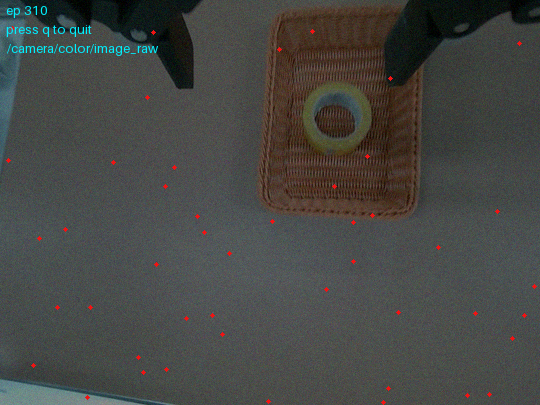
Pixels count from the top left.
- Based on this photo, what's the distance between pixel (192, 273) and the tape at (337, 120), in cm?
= 37.1
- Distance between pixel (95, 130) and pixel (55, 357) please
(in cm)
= 43.0
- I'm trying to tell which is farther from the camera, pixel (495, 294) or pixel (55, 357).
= pixel (55, 357)
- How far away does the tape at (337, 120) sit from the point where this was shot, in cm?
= 57.2
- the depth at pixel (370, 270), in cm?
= 53.8
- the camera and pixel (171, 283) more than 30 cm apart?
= yes
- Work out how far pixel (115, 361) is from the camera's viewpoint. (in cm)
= 58.1
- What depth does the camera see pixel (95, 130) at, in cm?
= 62.6
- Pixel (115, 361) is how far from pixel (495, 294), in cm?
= 65.3
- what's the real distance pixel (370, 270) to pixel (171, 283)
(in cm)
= 34.5
